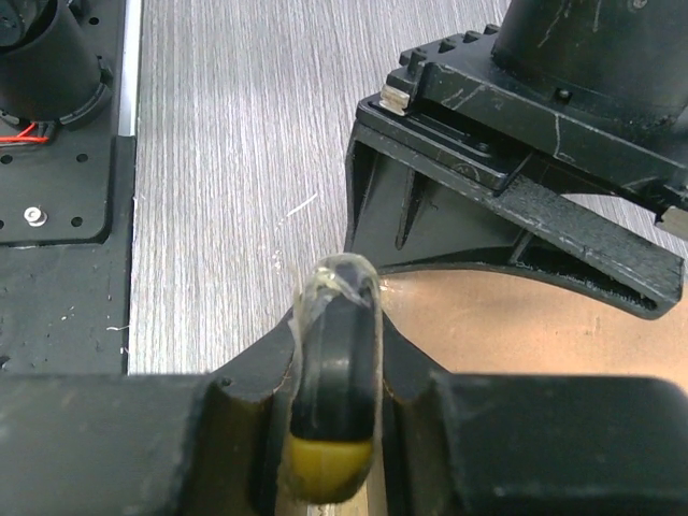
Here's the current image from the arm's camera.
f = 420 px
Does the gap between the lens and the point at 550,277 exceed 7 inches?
No
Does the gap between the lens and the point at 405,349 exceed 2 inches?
Yes
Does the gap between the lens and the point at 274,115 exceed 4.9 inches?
Yes
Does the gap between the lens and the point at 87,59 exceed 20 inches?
No
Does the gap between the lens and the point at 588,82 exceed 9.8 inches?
No
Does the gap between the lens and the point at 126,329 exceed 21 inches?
No
